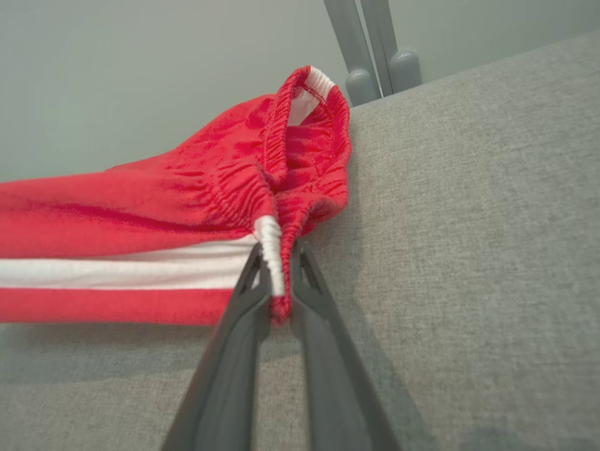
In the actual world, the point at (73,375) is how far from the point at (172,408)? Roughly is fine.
Straight line: 89 mm.
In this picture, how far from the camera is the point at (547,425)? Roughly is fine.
About 93 mm from the camera.
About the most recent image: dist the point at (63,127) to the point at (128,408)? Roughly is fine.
The distance is about 599 mm.
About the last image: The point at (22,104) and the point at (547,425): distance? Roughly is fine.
Straight line: 753 mm.
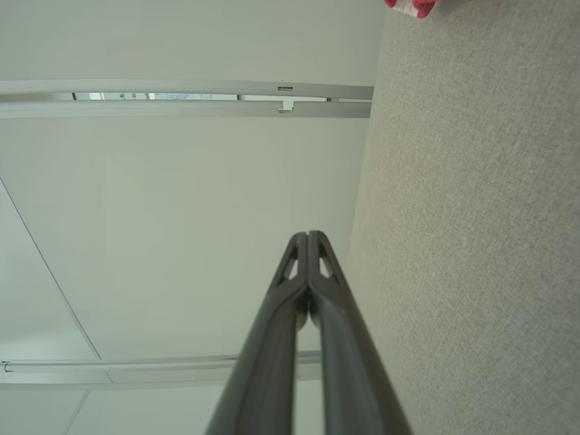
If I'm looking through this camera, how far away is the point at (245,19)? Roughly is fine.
Approximately 616 mm.
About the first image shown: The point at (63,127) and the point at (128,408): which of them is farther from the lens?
The point at (63,127), it's more distant.
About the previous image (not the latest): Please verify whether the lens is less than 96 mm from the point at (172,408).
no
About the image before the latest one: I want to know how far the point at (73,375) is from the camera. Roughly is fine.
Maybe 174 mm.
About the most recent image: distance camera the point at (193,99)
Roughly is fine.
Around 687 mm.
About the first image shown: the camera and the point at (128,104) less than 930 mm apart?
yes
